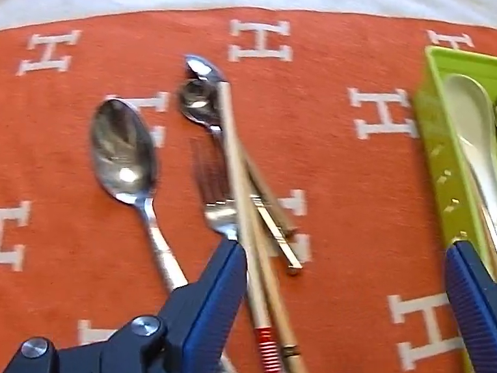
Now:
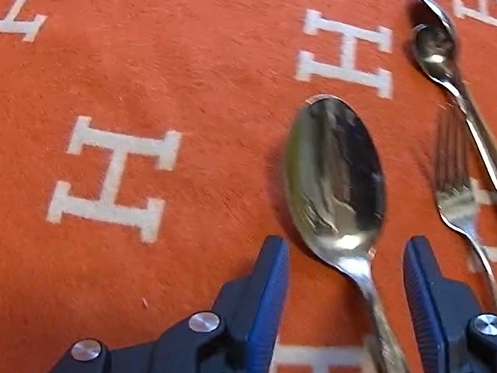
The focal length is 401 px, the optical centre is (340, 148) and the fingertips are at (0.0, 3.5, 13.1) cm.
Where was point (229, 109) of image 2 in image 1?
[56, 180]
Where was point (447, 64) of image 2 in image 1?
[209, 106]
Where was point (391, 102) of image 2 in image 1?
[162, 149]
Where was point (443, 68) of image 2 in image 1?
[205, 111]
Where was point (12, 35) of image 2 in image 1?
out of view
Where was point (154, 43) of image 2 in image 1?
[13, 146]
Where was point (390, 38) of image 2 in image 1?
[166, 99]
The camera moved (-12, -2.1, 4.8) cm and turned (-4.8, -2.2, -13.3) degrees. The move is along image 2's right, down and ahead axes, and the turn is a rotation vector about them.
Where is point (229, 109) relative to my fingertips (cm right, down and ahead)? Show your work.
Match in image 1: (56, 180)
Lens distortion: too large to triangulate
Depth by eye ≈ 15.9 cm
Right of the camera = (x − centre x) × depth ÷ focal length = (229 − 340) × 15.9 ÷ 401 = -4.4 cm
Down from the camera = (y − centre y) × depth ÷ focal length = (109 − 148) × 15.9 ÷ 401 = -1.5 cm
From the fingertips = (right, down, depth) − fingertips = (-4.4, -1.5, 15.9) − (0.0, 3.5, 13.1) = (-4.4, -5.0, 2.8) cm
Between the fingers? no
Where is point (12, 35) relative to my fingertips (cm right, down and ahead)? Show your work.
Match in image 1: out of view, so can't triangulate
Depth by eye ≈ 13.7 cm
Right of the camera ≈ -15.5 cm
Down from the camera ≈ -5.3 cm
From the fingertips = (right, down, depth) − fingertips = (-15.5, -5.3, 13.7) − (0.0, 3.5, 13.1) = (-15.5, -8.8, 0.6) cm
Between the fingers? no
